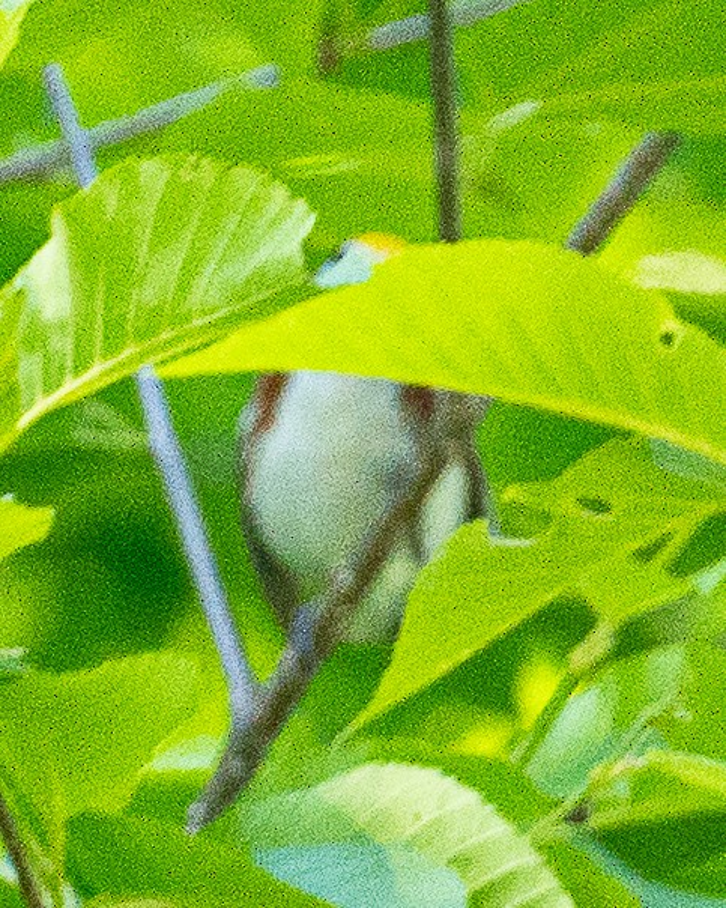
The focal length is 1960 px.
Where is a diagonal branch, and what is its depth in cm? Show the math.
Pixel: (369, 561)
Edges: (188, 826), (669, 134)
Span in the image = sqrt((669 - 188)^2 + (826 - 134)^2) = 843 px
Actual span: about 16.6 cm
Depth = focal length * actual span / span in the image = 1960 * 16.6 / 843 = 38.6 cm
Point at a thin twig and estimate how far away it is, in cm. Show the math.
Pixel: (167, 456)
Edges: (54, 63), (248, 713)
Span in the image = sqrt((248 - 54)^2 + (713 - 63)^2) = 678 px
Actual span: about 15.5 cm
Depth = focal length * actual span / span in the image = 1960 * 15.5 / 678 = 44.8 cm
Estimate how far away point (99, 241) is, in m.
0.300
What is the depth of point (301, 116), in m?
0.396
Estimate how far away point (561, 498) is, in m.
0.345
